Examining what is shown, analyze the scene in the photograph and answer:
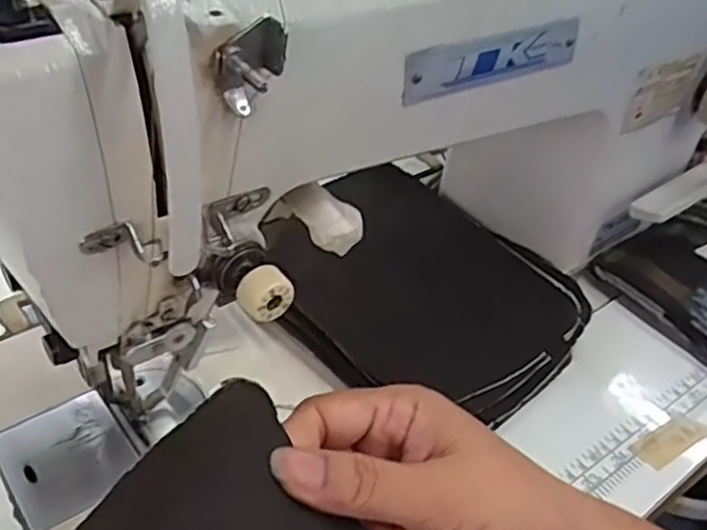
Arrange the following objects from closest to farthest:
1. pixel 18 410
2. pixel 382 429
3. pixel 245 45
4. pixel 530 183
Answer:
pixel 245 45 < pixel 382 429 < pixel 18 410 < pixel 530 183

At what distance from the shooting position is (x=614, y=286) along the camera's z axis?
1.544 feet

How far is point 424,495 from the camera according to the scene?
0.801 feet

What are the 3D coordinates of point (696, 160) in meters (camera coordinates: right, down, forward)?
(0.248, -0.075, 0.507)

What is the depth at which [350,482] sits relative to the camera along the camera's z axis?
24.2cm

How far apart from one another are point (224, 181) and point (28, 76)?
2.83 inches

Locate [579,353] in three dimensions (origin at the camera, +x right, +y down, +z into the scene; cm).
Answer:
(14.4, 5.6, 44.7)

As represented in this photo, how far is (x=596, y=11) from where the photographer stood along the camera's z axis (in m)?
0.335

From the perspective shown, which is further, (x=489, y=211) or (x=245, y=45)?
(x=489, y=211)

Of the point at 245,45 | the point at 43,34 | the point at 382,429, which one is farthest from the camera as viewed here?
the point at 382,429

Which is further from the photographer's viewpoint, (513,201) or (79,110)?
(513,201)

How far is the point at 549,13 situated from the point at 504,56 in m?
0.032

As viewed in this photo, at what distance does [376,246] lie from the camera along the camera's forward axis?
1.498 ft

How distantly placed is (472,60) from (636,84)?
13.9 centimetres

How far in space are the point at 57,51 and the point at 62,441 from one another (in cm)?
22.1

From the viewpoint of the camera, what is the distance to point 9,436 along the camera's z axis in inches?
13.83

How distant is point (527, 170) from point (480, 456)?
231 mm

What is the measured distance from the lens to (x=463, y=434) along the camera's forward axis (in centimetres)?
26.1

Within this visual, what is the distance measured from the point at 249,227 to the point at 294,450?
0.294ft

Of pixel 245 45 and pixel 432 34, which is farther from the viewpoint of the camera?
pixel 432 34

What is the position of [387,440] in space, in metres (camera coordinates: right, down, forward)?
(0.013, 0.067, 0.268)

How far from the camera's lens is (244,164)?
26.1 centimetres

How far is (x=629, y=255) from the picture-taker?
48.7cm
